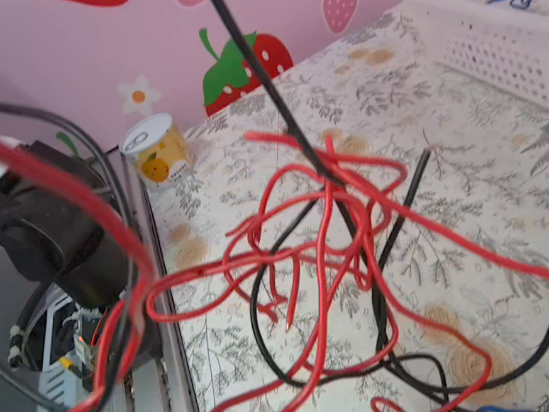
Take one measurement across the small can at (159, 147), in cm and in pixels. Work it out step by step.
Actual span ≈ 6.7 cm
Edges: (134, 165), (181, 133)
Apparent span = √((181 - 134)² + (165 - 133)²) = 57 px
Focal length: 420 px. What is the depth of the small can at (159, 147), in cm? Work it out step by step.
Distance from the camera = focal length × actual span / apparent span = 420 × 6.7 / 57 = 49.4 cm
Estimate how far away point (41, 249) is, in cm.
33.5
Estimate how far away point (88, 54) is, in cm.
59.7
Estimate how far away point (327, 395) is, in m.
0.289
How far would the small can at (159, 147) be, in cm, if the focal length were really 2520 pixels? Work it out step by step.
Distance from the camera = focal length × actual span / apparent span = 2520 × 6.7 / 57 = 296.2 cm
